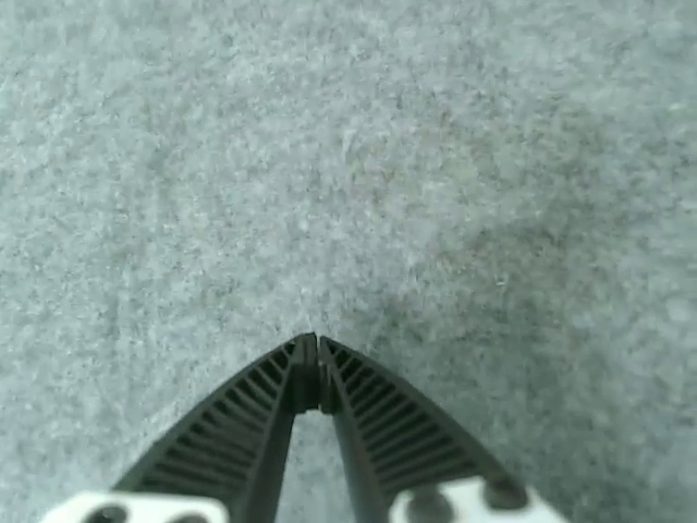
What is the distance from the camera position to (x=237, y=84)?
20.4 centimetres

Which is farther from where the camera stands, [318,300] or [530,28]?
[530,28]

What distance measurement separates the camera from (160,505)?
0.240 feet

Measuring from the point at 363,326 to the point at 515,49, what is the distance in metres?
0.121

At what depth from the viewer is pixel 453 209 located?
17.0cm

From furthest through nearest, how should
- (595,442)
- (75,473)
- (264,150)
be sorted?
(264,150) > (75,473) > (595,442)

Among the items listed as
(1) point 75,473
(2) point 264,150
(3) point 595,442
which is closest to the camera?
(3) point 595,442

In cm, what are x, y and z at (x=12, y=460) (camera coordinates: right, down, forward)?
(-11.3, 6.6, 16.5)

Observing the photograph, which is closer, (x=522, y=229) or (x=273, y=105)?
(x=522, y=229)

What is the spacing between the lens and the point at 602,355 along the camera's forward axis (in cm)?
14.7

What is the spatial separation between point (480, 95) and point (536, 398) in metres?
0.109

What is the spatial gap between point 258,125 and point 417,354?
0.109m

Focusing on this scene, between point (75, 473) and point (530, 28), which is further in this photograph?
point (530, 28)

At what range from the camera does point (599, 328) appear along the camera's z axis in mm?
150

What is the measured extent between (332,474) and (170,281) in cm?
8.8

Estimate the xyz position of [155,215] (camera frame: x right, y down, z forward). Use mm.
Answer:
(-73, -18, 188)

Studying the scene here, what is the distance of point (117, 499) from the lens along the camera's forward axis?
7.4 cm

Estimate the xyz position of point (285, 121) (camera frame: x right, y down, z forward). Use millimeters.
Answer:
(-24, -56, 194)

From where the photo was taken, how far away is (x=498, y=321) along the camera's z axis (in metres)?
0.155

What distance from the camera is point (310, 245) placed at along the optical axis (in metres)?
0.174

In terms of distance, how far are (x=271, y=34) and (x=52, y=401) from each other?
0.166 m

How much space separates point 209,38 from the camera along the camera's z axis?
0.215 metres

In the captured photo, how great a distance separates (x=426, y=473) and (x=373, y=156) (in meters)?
0.125
